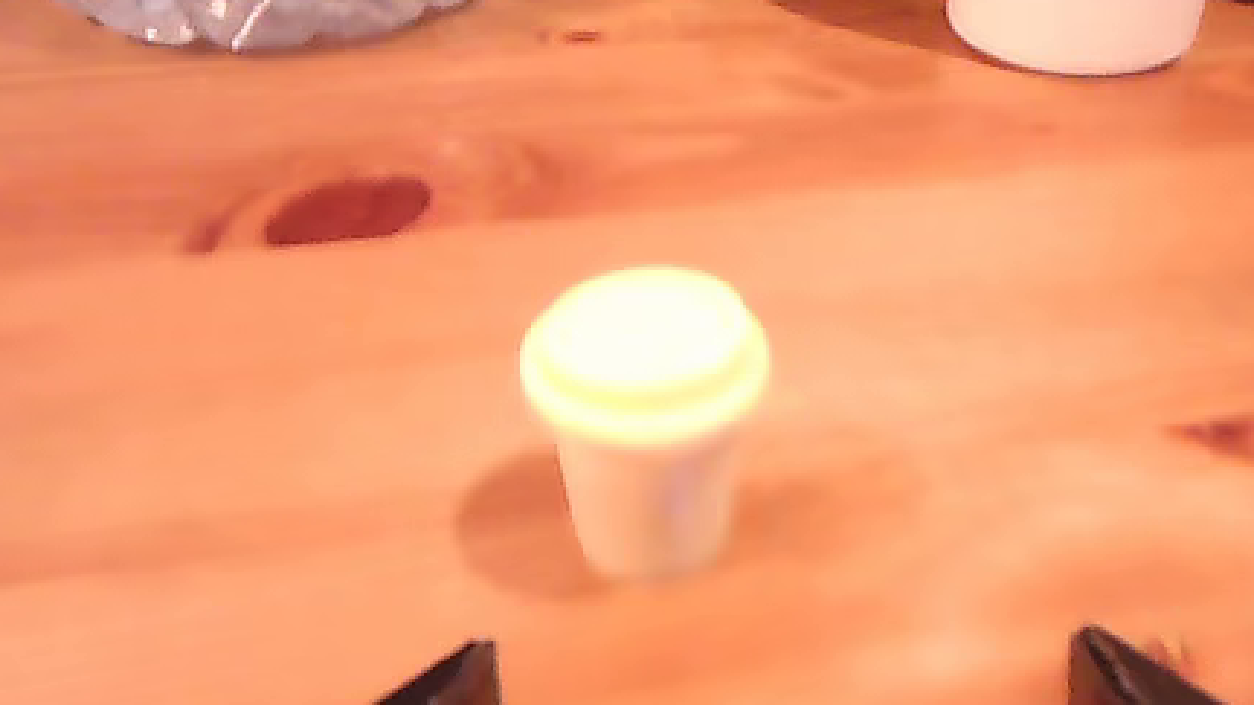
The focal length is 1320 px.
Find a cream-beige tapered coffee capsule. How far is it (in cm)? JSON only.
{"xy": [642, 367], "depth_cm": 18.3}
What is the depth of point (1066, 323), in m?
0.264
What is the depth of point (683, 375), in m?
0.182
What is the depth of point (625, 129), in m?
0.327
